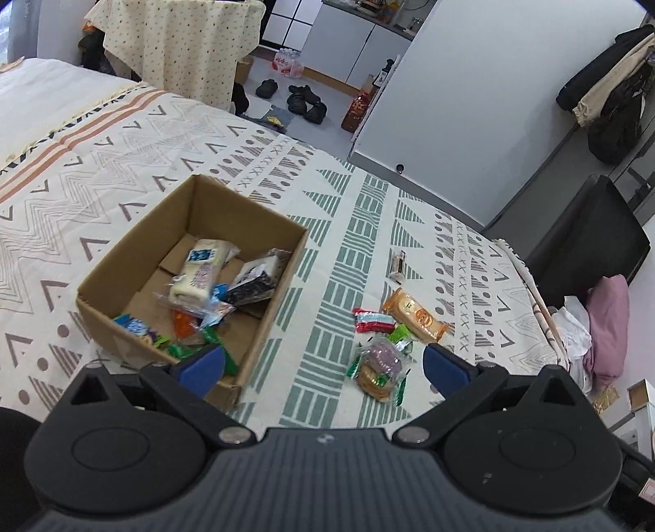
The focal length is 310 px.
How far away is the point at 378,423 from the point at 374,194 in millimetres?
444

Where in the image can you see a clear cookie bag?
(379,364)

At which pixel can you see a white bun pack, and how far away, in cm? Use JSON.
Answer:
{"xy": [201, 272], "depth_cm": 27.9}

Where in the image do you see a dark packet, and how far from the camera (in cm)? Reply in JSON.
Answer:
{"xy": [254, 282], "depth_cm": 30.3}

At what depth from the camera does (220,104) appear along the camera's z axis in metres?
0.838

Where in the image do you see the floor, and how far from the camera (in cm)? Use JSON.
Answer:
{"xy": [330, 134], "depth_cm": 171.7}

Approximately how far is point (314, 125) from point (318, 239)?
150.4 cm

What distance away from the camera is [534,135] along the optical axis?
3.865 feet

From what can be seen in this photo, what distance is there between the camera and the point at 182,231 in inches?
14.01

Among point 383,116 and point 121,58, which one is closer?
point 121,58

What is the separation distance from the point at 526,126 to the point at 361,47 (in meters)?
1.592

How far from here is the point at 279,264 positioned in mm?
344

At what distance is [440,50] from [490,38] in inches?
10.35

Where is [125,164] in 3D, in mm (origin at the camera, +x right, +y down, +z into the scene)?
(-337, -181, 412)

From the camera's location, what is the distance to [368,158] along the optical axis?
5.170 feet

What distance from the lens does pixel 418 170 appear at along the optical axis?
156.1 centimetres

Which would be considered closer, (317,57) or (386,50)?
(386,50)

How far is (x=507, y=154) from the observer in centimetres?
131.2

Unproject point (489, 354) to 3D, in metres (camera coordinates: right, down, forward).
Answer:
(0.279, 0.140, 0.446)

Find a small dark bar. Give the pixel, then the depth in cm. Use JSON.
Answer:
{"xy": [398, 262], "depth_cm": 48.0}

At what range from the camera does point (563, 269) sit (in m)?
0.603

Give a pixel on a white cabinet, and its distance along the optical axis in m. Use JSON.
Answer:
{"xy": [335, 42], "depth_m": 2.047}

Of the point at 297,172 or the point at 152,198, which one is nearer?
the point at 152,198
